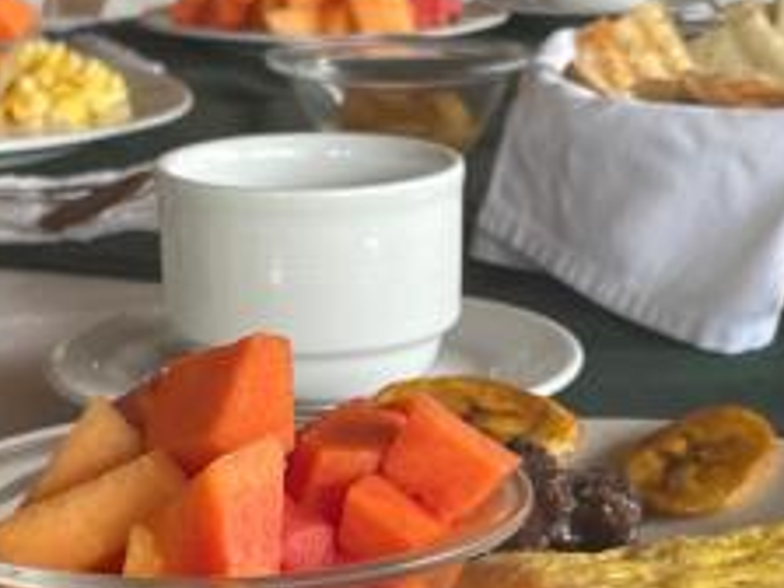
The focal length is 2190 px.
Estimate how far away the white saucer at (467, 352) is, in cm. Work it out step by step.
Opposite edges: (51, 352), (583, 345)
True span ≈ 24.7 cm
Apparent span = sqrt((583 - 51)^2 + (352 - 345)^2) = 532 px
Depth = focal length * true span / apparent span = 2190 * 24.7 / 532 = 101.7 cm
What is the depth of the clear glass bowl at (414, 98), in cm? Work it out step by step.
Opposite edges: (267, 61), (526, 68)
True span ≈ 15.9 cm
Apparent span = sqrt((526 - 267)^2 + (68 - 61)^2) = 259 px
Depth = focal length * true span / apparent span = 2190 * 15.9 / 259 = 134.4 cm
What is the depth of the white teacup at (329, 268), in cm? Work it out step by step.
Opposite edges: (160, 268), (463, 268)
True span ≈ 13.3 cm
Apparent span = 463 - 160 = 303 px
Depth = focal length * true span / apparent span = 2190 * 13.3 / 303 = 96.1 cm
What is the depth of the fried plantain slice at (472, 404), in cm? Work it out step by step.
Opposite edges: (386, 387), (573, 452)
True span ≈ 7.9 cm
Apparent span = sqrt((573 - 386)^2 + (452 - 387)^2) = 198 px
Depth = focal length * true span / apparent span = 2190 * 7.9 / 198 = 87.4 cm
